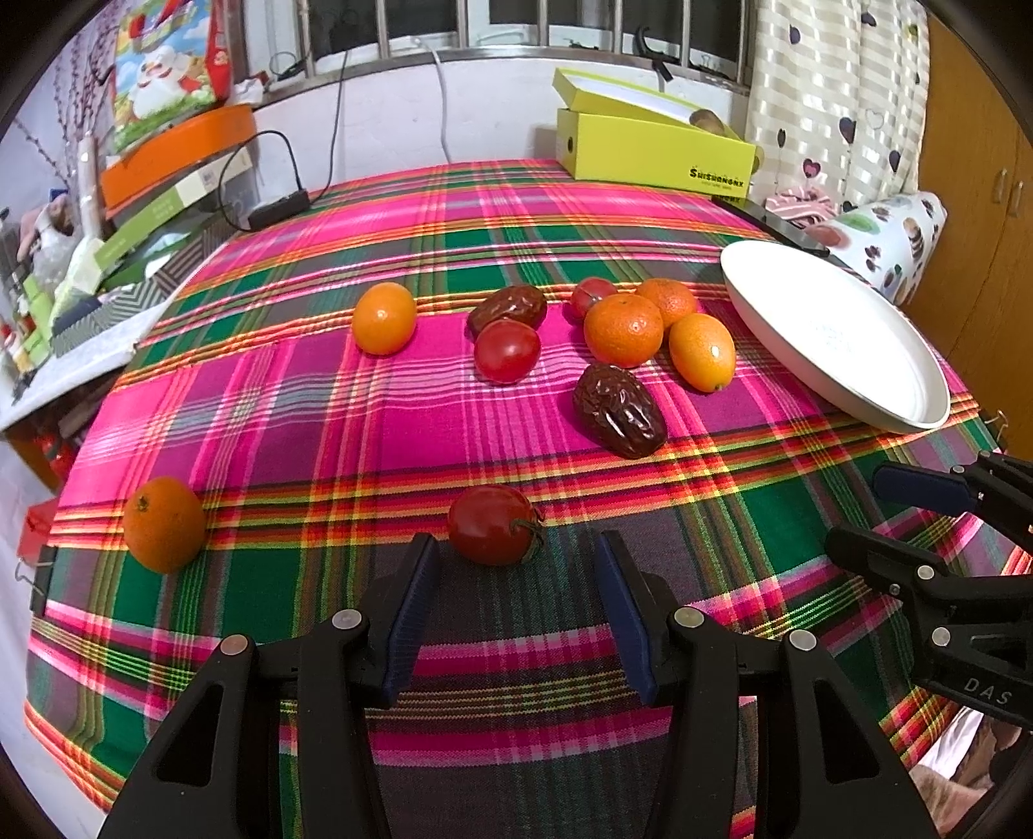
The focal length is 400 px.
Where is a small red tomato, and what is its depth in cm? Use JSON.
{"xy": [492, 525], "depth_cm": 11.1}
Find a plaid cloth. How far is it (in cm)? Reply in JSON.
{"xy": [317, 452], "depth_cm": 15.4}
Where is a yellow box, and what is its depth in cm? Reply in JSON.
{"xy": [622, 132], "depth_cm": 37.7}
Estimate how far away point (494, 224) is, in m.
0.310
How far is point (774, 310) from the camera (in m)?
0.214
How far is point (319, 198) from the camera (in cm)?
45.4
